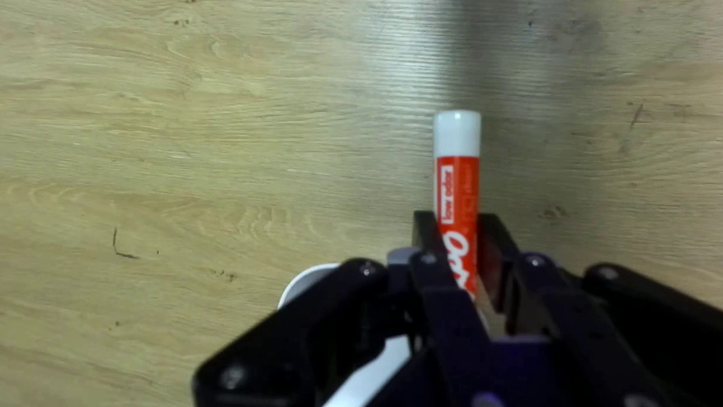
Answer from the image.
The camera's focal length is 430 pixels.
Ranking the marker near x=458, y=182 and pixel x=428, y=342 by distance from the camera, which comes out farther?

marker near x=458, y=182

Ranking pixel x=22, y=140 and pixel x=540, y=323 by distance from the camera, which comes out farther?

pixel x=22, y=140

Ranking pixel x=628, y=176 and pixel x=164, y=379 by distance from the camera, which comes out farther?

pixel x=164, y=379

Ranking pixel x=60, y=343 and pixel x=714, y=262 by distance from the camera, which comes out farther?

pixel x=60, y=343

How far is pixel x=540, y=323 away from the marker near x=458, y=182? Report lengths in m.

0.073

